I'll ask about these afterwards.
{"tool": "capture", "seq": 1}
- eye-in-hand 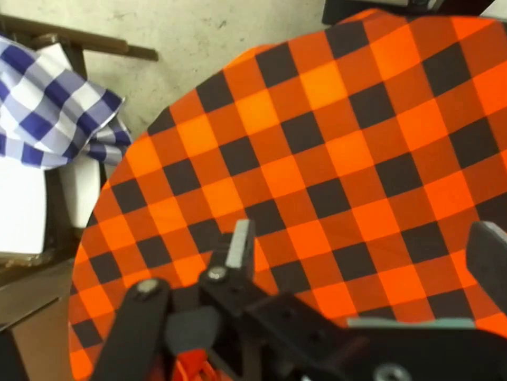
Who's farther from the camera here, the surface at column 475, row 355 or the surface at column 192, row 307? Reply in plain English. The more distant is the surface at column 192, row 307.
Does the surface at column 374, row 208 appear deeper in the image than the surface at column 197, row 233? No.
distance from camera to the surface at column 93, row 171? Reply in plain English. About 93.0 centimetres.
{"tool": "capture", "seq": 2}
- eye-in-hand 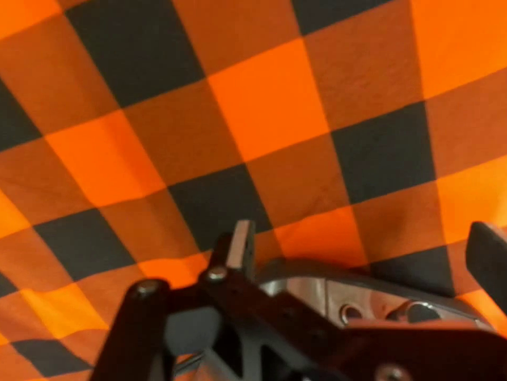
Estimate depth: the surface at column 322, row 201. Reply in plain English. Maybe 18.6 centimetres.
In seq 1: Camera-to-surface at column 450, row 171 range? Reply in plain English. Estimated at 41.4 centimetres.
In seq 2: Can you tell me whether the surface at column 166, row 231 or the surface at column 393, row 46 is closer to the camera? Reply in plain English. The surface at column 393, row 46.
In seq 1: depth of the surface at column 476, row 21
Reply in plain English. About 38.9 centimetres from the camera.
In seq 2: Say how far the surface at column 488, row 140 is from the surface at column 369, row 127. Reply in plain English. Close to 5.2 centimetres.
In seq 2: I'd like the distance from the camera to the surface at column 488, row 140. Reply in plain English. Maybe 16.0 centimetres.
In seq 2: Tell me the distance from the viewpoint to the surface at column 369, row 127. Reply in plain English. 16.4 centimetres, roughly.
